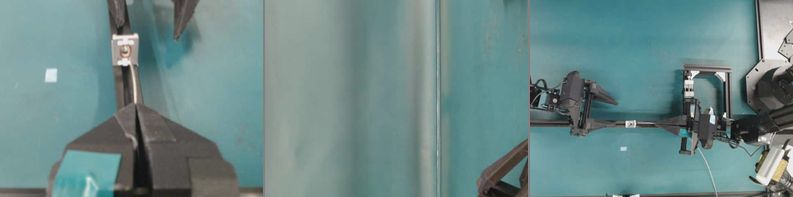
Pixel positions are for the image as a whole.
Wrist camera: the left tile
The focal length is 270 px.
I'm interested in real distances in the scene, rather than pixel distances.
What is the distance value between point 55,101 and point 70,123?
28 millimetres

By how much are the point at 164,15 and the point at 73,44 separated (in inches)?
4.79

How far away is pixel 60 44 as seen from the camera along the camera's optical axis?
0.284 m

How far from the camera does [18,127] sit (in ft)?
0.712

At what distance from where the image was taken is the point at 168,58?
0.914 feet

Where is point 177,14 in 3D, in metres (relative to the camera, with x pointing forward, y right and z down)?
(0.267, 0.048, -0.088)

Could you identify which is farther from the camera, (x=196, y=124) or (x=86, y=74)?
(x=86, y=74)

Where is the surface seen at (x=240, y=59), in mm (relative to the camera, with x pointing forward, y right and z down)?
(283, 117, -46)

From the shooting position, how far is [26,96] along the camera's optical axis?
0.237 m

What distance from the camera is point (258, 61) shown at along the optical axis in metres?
0.281

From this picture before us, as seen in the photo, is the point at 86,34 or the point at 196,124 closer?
the point at 196,124

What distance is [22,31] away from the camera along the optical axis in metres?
0.296

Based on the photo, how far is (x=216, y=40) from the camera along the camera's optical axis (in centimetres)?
30.2

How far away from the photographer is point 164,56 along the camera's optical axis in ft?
0.919

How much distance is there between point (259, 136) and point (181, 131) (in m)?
0.153

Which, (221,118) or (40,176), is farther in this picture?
(221,118)

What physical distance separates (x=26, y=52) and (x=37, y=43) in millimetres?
17
